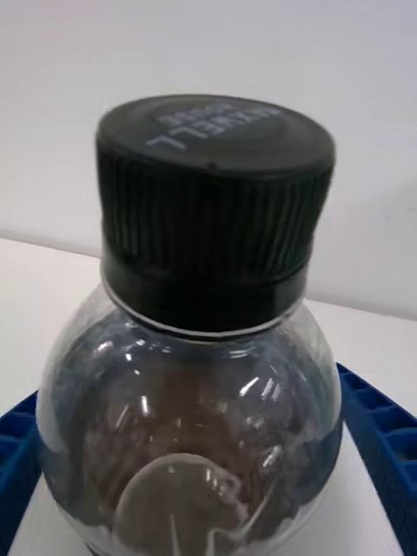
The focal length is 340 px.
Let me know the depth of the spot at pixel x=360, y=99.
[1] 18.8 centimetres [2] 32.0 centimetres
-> [1]
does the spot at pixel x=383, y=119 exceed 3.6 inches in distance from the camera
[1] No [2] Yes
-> [2]
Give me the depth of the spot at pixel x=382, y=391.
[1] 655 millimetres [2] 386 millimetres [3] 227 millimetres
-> [3]
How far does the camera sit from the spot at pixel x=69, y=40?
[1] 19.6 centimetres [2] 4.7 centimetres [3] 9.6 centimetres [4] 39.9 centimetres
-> [1]
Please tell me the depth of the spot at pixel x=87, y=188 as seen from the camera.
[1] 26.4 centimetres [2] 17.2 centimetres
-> [1]
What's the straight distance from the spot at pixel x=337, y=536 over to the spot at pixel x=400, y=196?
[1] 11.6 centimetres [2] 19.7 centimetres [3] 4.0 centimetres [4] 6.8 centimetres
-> [2]
